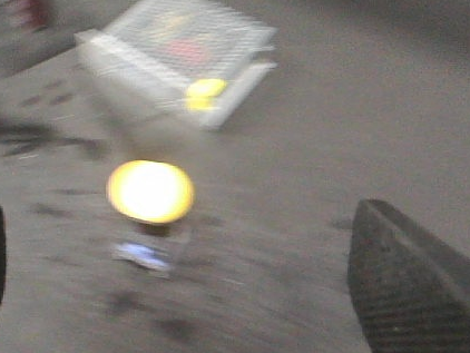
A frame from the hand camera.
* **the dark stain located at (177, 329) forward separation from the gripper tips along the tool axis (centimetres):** 16
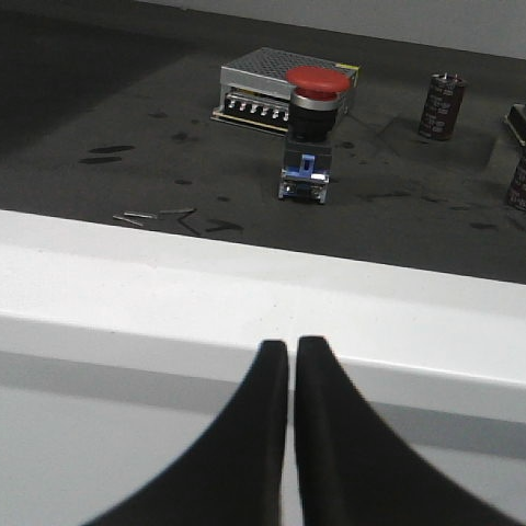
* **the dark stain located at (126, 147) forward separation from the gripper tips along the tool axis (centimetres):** 28
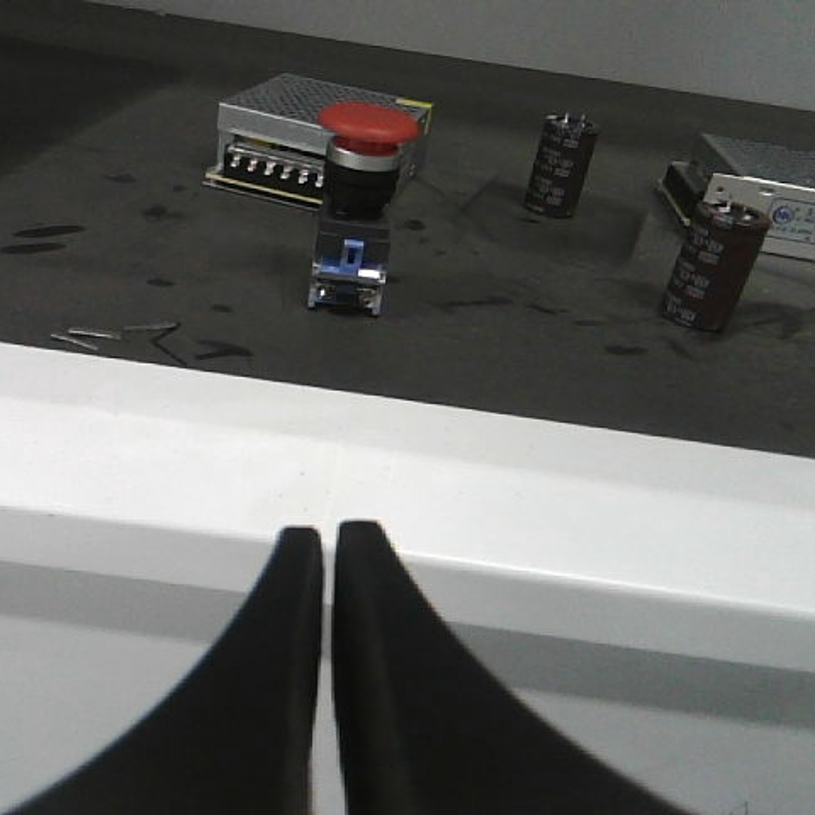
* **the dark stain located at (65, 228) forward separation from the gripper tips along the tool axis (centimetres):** 28
